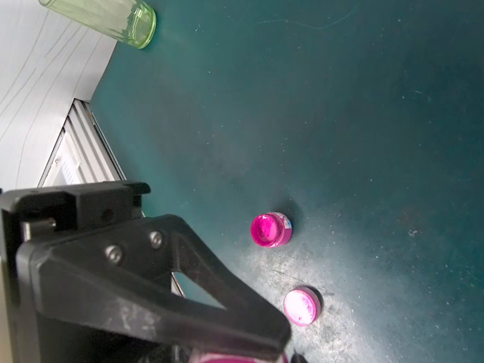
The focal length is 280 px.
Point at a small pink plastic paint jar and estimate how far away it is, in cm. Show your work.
Position in the image: (272, 227)
Edges: (251, 234), (291, 225)
Size in pixels = √((291 - 251)² + (234 - 225)²) = 41 px
Actual size ≈ 4.0 cm
Depth = focal length × actual size / size in pixels = 280 × 4.0 / 41 = 27.3 cm
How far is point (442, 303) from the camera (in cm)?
21.2
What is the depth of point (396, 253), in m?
0.23
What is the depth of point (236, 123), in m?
0.33
